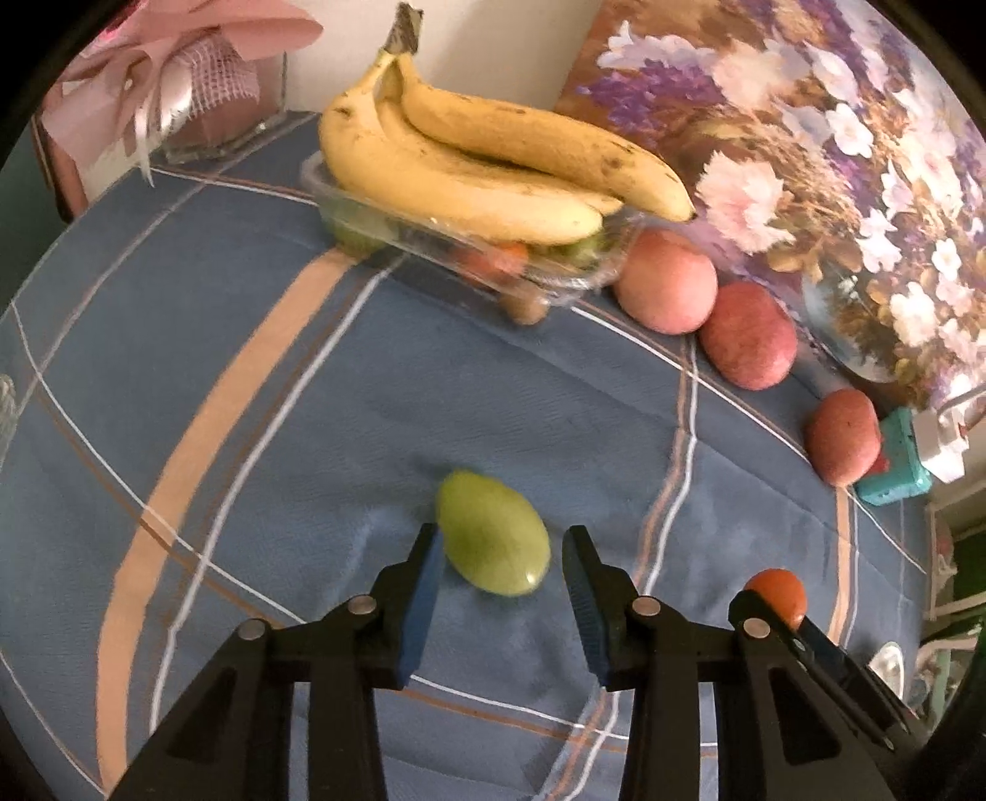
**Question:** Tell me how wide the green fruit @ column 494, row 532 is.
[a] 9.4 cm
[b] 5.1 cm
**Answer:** b

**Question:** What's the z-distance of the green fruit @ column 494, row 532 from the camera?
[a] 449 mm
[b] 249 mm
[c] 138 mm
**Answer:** c

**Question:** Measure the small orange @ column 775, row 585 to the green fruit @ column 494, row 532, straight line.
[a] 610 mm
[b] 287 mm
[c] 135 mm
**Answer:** c

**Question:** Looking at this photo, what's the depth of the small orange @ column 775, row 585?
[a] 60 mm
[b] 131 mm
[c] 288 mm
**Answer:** b

